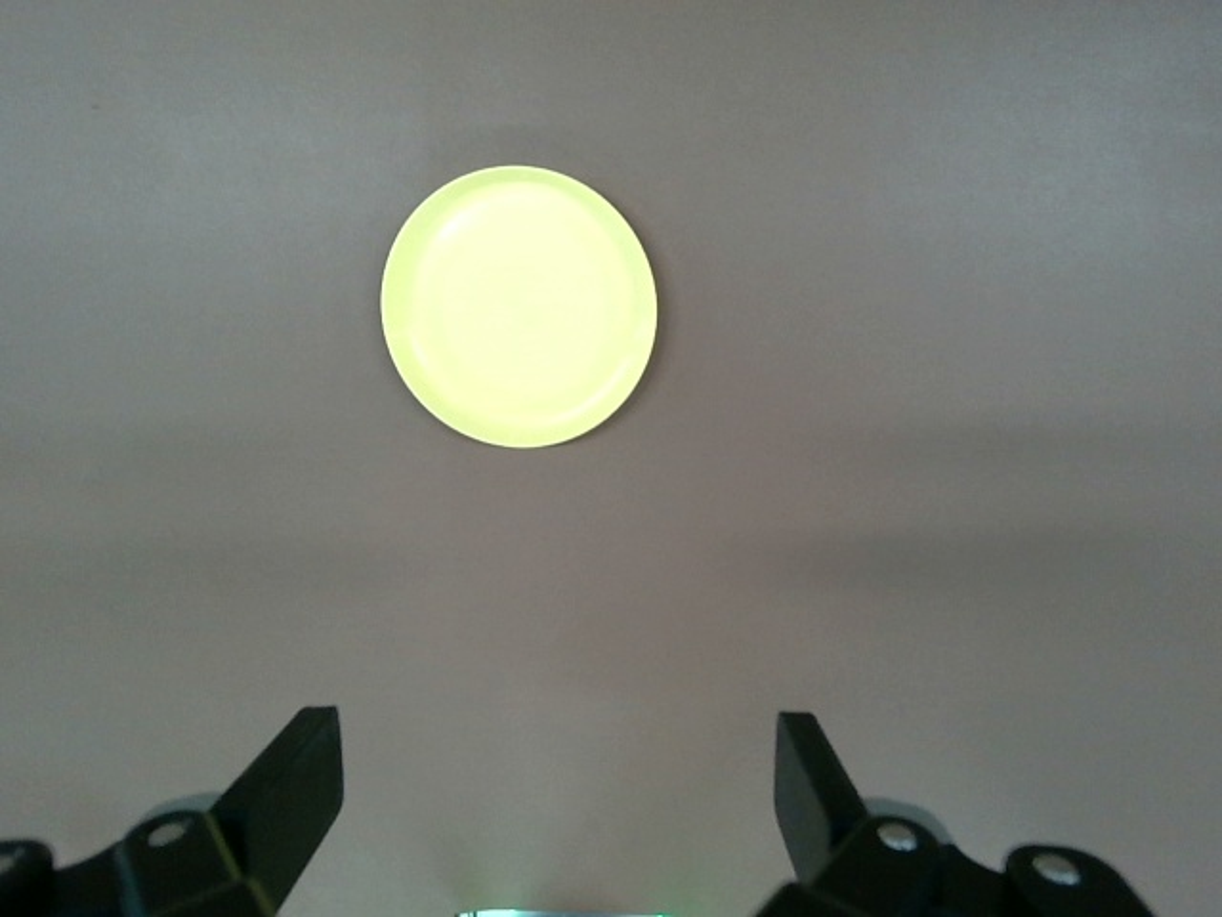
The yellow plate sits five hundred one millimetres from the camera.
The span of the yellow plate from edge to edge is one hundred eighty-six millimetres.
